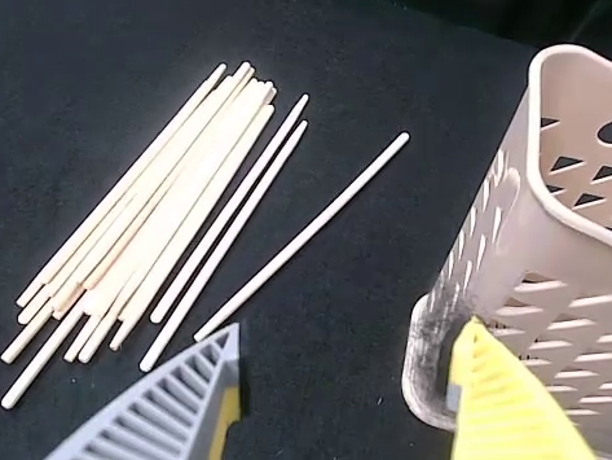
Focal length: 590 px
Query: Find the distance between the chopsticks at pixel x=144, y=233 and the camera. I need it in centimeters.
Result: 31.9
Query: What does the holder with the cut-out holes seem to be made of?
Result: It seems to be made of plastic.
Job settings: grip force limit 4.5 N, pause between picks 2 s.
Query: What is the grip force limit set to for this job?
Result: The grip force limit is set to 4.5 N.
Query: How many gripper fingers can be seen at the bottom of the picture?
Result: Two gripper fingers.
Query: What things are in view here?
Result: Chopsticks, a perforated basket, gripper fingers and a dark surface.
